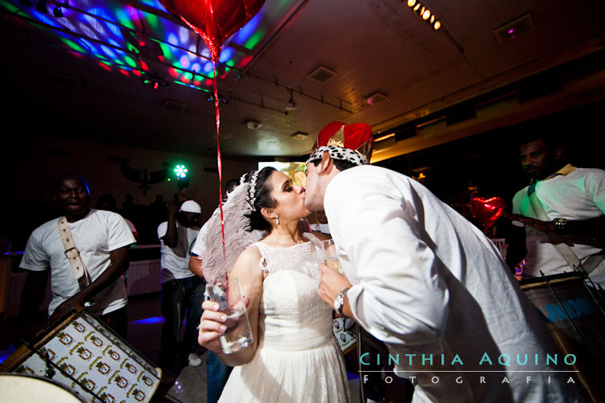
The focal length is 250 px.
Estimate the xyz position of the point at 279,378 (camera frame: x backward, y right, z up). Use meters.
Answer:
(-1.43, -0.13, -1.00)

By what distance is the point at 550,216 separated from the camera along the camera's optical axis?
2740 millimetres

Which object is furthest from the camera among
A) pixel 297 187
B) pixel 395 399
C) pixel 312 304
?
pixel 395 399

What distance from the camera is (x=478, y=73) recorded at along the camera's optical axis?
245 inches

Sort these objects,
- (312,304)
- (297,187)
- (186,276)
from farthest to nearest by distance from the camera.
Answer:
(186,276), (297,187), (312,304)

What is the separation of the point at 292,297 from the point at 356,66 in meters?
5.77

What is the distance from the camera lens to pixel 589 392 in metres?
1.19

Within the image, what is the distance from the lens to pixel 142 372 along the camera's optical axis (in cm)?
210

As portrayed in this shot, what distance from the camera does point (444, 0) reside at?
4125 millimetres

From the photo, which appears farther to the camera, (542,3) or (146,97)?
(146,97)

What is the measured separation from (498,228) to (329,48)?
6975 millimetres

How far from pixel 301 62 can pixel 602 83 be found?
23.6ft

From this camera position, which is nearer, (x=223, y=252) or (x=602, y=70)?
(x=223, y=252)

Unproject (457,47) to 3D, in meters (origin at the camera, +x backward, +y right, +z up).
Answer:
(-5.29, 3.27, 3.23)

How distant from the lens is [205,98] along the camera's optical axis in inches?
277

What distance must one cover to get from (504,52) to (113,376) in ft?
27.0

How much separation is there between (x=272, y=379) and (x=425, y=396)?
82 cm

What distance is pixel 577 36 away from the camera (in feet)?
16.7

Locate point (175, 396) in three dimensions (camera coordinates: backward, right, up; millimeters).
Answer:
(-2969, -1494, -2297)

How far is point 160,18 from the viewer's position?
4.26 meters

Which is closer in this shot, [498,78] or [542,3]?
[542,3]

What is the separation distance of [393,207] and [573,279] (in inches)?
62.8

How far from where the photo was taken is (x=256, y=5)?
2279mm
